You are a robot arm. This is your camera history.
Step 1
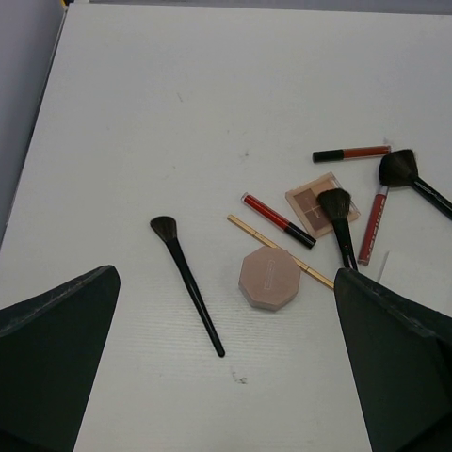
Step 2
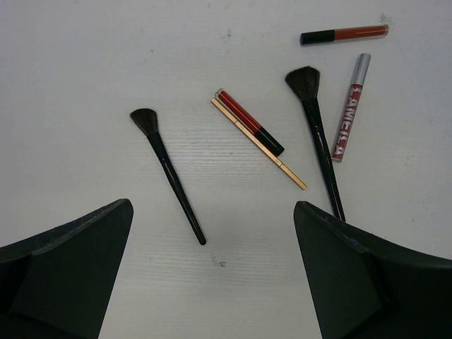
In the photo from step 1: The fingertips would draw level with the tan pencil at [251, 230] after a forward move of 19.4 cm.
